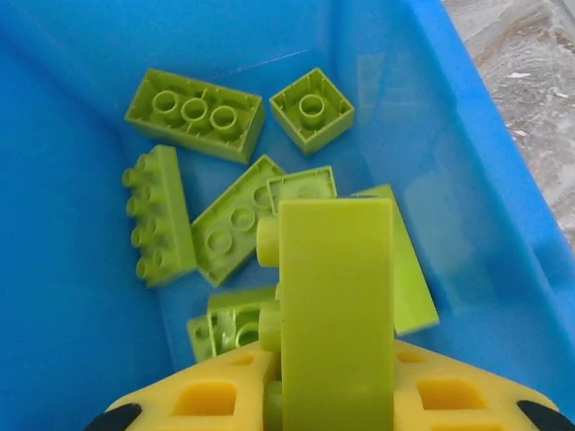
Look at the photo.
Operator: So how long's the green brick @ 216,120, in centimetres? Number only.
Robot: 6.6
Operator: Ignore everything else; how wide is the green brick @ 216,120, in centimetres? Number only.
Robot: 3.5
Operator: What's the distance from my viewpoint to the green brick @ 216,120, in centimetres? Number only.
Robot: 20.3
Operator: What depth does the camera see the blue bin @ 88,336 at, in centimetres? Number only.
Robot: 13.1
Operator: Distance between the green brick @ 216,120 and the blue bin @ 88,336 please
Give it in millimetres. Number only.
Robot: 117
